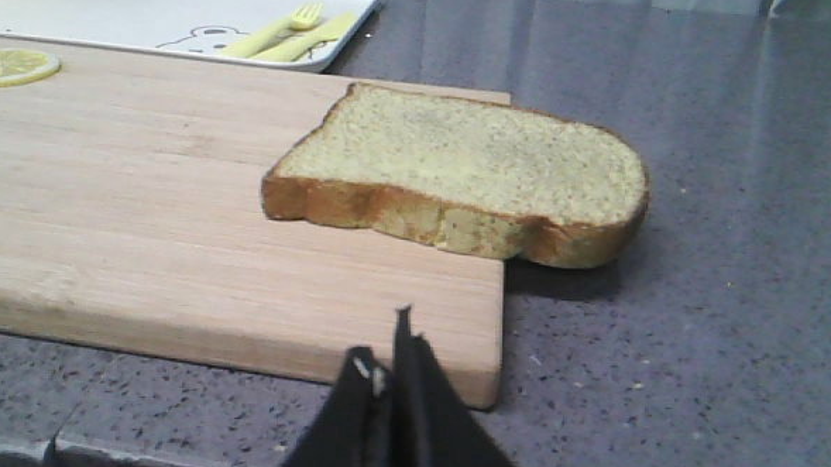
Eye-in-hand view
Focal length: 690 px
Prompt: How big is the sideways gap from the hand to the bread at pixel (455, 174), and which way? [cm] No need to be exact.
Response: right by 3

Prompt: The cutting board at pixel (96, 219) right of the gripper?
Response: nope

Prompt: I'd like the distance from the camera to the cutting board at pixel (96, 219). [cm] No need to be exact. Digits only.
Response: 26

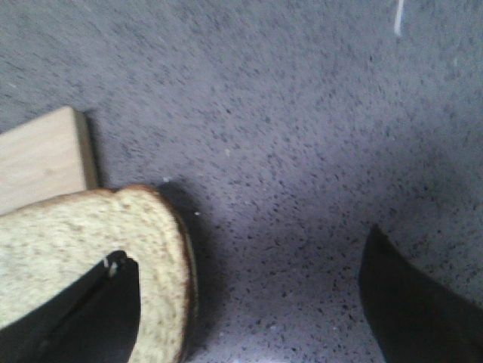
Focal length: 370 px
Prompt: How big is the sideways gap from the hand to the bread at pixel (54, 238), and which way? [cm] No need to be exact.
Response: left by 11

Prompt: The cutting board at pixel (46, 153) right of the gripper?
Response: nope

Prompt: I'd like the distance from the camera to the cutting board at pixel (46, 153). [cm] No need to be exact. Digits only.
Response: 24

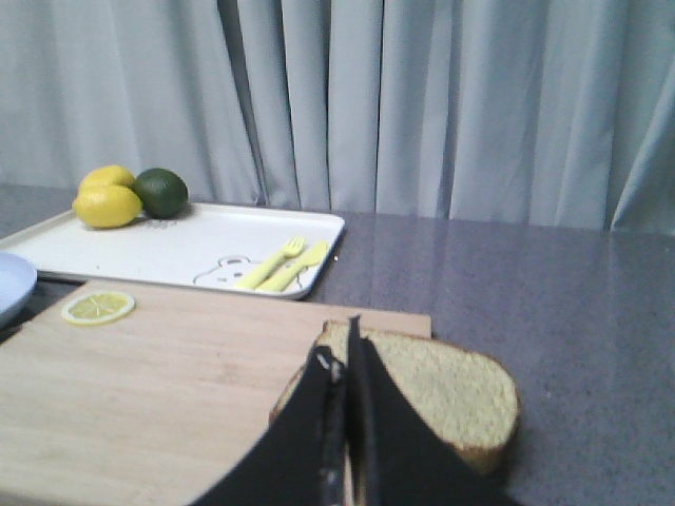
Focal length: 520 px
Prompt: How big is the sideways gap from the hand to the bread at pixel (460, 390), and which way? [cm] No need to be exact.
Response: right by 8

Prompt: The cutting board at pixel (130, 411) right of the gripper?
Response: nope

Prompt: I'd like the distance from the camera to the cutting board at pixel (130, 411). [cm] No need to be exact. Digits only.
Response: 33

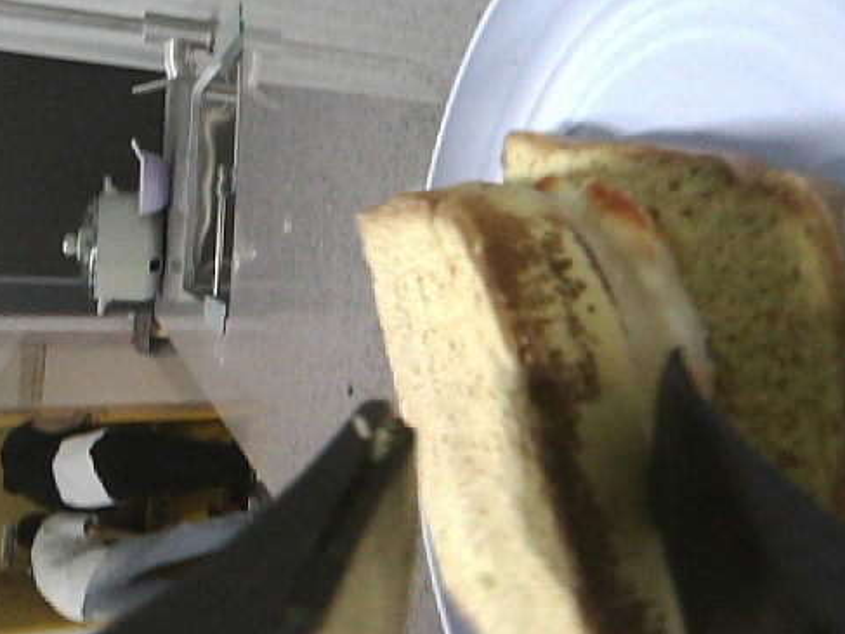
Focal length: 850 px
Prompt: How big is the sideways gap from the hand to the bread at pixel (792, 271), and which way? [cm] No need to be exact.
Response: right by 4

Prompt: I'd like the distance from the camera to the bread at pixel (792, 271). [cm] No need to be exact. Digits only.
Response: 15

